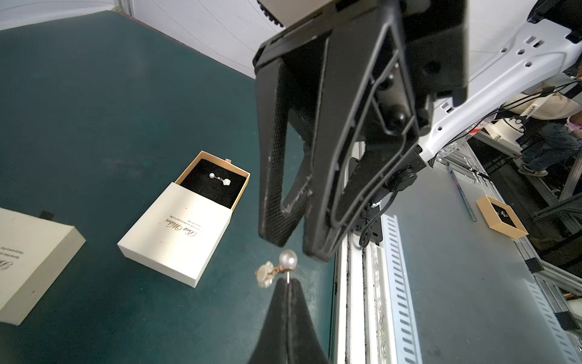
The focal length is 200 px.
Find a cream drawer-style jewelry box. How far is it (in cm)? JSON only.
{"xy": [176, 233], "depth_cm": 23.8}
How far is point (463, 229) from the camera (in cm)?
49.2
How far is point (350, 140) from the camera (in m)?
0.083
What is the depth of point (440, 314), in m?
0.334
